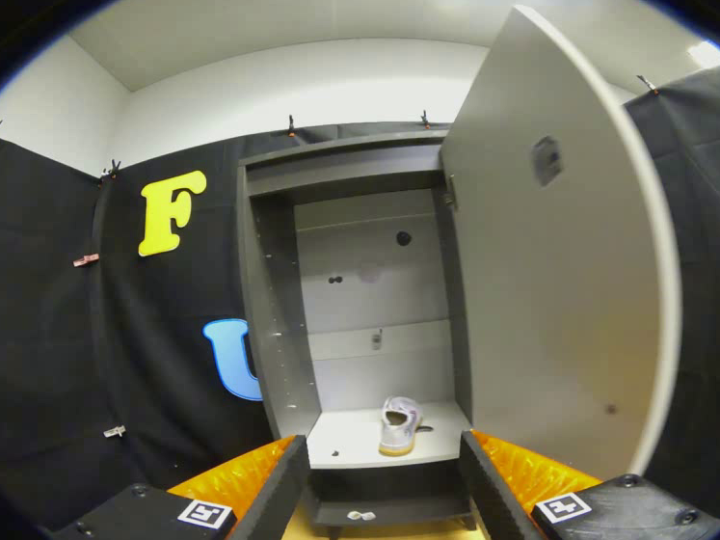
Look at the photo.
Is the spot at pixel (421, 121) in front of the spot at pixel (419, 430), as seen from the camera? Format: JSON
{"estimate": false}
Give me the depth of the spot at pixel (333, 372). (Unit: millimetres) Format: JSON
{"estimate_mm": 742}
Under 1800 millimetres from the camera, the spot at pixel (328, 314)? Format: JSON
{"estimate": true}
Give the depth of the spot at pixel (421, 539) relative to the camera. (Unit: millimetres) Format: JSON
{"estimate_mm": 431}
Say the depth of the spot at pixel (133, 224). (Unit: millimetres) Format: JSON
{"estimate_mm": 861}
